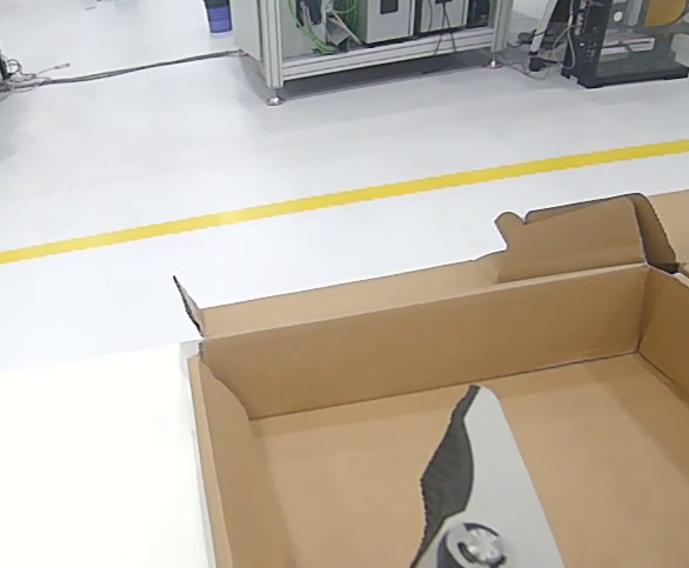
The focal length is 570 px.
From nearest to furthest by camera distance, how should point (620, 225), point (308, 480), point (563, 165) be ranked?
point (308, 480) < point (620, 225) < point (563, 165)

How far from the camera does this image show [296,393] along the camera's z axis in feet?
1.316

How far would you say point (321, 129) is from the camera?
275.0cm

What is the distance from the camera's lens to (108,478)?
35.3 centimetres

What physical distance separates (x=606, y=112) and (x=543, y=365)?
2620 millimetres

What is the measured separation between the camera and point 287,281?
179.6 centimetres

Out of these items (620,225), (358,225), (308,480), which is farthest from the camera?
(358,225)

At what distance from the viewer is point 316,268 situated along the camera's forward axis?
1850 mm

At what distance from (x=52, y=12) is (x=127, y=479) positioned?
6.112 m

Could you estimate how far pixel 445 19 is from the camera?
3212mm

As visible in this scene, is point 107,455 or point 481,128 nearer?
point 107,455

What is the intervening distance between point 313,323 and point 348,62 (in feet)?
9.617

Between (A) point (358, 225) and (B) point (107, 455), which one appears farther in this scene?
(A) point (358, 225)

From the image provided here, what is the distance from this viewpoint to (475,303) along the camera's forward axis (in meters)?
0.423

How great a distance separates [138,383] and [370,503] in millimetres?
209

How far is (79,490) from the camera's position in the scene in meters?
0.341

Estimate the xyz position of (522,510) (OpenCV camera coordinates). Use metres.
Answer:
(0.029, 0.037, 0.099)

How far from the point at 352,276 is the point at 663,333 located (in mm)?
1388

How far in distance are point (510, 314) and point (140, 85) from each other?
11.912 feet

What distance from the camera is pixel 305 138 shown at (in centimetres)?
267.9

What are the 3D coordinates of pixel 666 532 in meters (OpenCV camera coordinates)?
(0.171, 0.134, 0.339)

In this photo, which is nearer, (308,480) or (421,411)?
(308,480)

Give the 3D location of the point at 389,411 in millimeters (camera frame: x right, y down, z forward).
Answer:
(32, 88, 411)
